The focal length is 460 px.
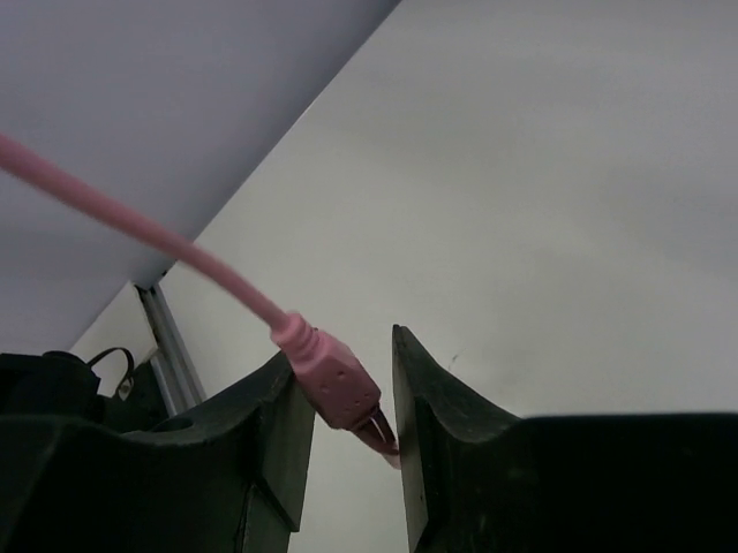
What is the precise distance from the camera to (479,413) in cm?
8.0

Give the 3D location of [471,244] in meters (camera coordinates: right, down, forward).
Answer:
(0.077, -0.027, 0.353)

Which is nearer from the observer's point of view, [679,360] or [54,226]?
[679,360]

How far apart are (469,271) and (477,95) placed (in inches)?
7.76

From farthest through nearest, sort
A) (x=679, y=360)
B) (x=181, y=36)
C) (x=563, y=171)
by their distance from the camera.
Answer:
(x=181, y=36)
(x=563, y=171)
(x=679, y=360)

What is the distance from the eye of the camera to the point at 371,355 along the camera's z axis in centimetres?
35.6

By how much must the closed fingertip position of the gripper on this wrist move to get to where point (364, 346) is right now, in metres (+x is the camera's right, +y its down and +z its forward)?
(0.000, 0.034, 0.215)

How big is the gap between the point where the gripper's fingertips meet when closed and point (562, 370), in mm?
172

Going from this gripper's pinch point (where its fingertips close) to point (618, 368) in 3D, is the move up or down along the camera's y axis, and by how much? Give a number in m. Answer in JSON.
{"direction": "down", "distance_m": 0.030}

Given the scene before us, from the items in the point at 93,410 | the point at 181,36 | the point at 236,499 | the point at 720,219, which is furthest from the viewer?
the point at 181,36

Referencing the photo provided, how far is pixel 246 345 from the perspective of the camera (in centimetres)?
45.2

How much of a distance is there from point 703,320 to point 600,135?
159mm

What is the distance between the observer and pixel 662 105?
0.316 meters

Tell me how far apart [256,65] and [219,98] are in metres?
0.070

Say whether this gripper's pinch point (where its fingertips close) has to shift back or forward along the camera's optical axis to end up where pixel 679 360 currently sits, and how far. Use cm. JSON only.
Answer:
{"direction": "forward", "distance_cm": 8.8}

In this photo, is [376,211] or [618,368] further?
[376,211]

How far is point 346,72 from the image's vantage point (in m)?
0.616

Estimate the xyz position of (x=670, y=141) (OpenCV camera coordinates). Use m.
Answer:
(0.199, -0.092, 0.300)

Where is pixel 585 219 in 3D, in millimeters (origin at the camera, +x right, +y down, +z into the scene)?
(145, -41, 308)

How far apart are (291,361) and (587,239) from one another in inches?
10.07

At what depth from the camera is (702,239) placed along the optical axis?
259 mm

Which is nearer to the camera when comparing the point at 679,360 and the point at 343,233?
the point at 679,360

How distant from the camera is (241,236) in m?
0.560

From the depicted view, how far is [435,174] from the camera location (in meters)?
0.415

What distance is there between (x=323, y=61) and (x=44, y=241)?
0.460 m

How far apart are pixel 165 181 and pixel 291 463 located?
0.628 meters

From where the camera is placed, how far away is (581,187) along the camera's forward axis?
322 mm
